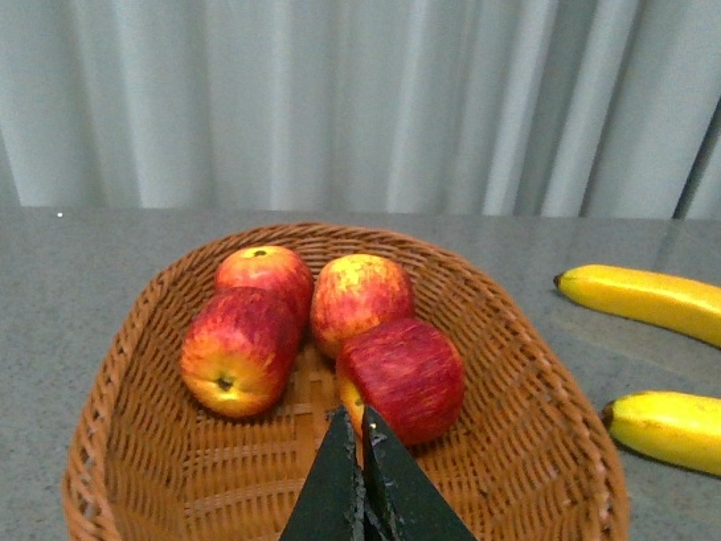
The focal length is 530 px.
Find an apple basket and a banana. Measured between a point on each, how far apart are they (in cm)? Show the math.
Apple basket: pixel (181, 494), depth ≈ 26.8 cm
Banana: pixel (672, 427), depth ≈ 29.7 cm
Offset across the image ≈ 27.4 cm
Depth offset = 29.7 − 26.8 = 2.9 cm
Distance = √(offset across the image² + depth offset²) = √(27.4² + 2.9²) = 27.6 cm
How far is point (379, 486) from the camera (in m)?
0.077
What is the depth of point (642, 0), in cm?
54.4
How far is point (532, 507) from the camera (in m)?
0.239
